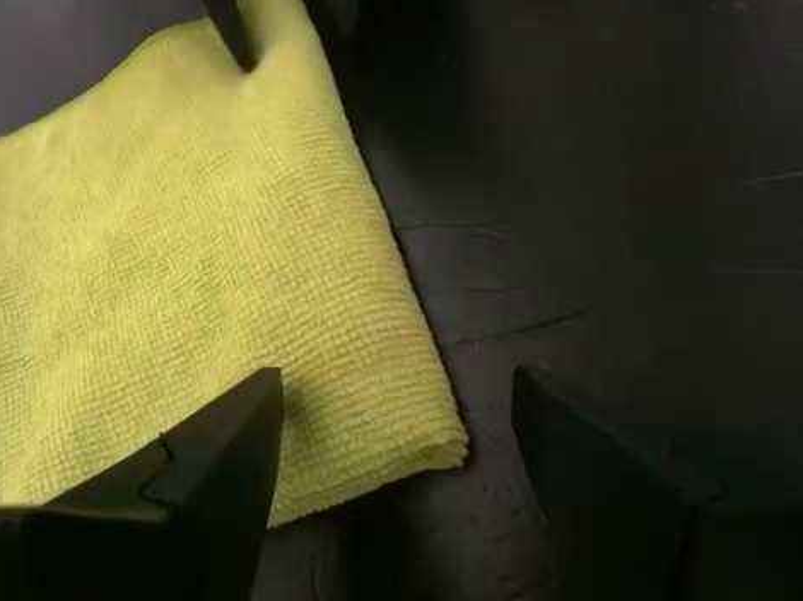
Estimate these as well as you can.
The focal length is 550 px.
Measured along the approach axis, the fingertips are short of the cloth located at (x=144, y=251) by 4.8 centimeters.
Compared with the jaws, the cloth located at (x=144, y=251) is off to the left.
